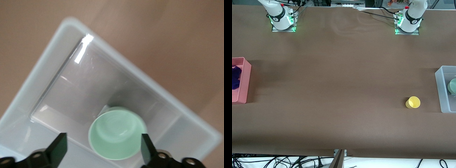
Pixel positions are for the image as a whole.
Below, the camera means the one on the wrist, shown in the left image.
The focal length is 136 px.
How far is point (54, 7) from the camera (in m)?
0.259
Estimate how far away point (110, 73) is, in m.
0.296
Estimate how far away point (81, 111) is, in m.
0.314
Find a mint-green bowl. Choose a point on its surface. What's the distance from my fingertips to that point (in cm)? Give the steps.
Where the fingertips would meet: pixel (104, 136), depth ≈ 16.4 cm
Mint-green bowl: pixel (116, 133), depth ≈ 33.5 cm
Ahead = object depth - fingertip depth = 33.5 - 16.4 = 17.1 cm
Right of the fingertips ≈ 2.0 cm
Down from the fingertips ≈ 5.7 cm
Total distance = √(ahead² + right² + down²) = √(17.1² + 2.0² + 5.7²) = 18.1 cm
